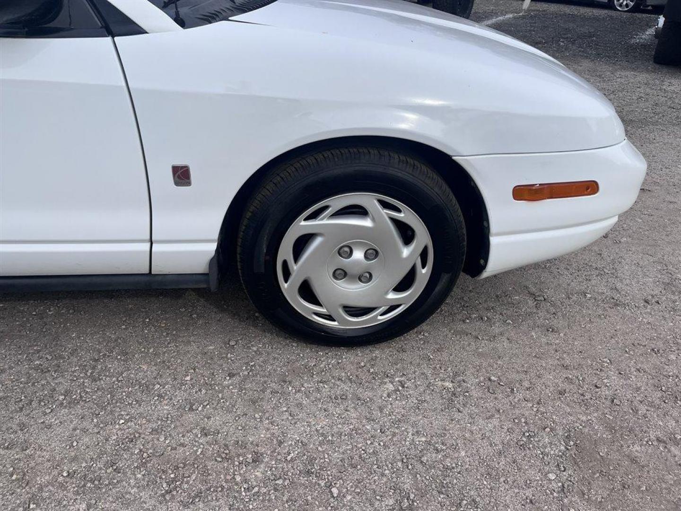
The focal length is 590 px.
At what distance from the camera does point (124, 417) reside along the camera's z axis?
2.09m

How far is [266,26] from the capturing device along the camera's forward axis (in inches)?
80.3

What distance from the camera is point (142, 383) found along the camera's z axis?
2.23m

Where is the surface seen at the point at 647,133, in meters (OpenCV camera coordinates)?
(2.55, -1.01, 4.93)

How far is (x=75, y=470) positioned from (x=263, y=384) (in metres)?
0.69

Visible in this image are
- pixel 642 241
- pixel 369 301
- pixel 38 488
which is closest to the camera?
pixel 38 488

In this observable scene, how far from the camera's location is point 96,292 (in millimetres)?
2727

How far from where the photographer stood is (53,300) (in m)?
2.65

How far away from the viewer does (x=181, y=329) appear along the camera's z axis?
2.53m

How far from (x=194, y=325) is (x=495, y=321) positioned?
52.3 inches

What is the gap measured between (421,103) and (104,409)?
1.54 metres

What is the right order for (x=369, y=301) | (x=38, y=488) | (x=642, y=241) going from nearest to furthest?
(x=38, y=488) < (x=369, y=301) < (x=642, y=241)

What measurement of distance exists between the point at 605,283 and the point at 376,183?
61.1 inches

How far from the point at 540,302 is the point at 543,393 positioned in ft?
2.14

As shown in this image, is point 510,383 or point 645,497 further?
point 510,383

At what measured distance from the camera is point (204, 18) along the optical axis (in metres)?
2.01

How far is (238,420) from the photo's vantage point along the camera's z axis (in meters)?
2.09

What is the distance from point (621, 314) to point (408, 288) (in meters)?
1.11

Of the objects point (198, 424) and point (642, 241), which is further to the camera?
point (642, 241)

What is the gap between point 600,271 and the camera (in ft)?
10.0

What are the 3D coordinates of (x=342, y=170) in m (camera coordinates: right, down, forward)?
(0.01, -0.29, 2.03)

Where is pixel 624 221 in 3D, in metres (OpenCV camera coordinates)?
(1.71, -0.20, 3.57)
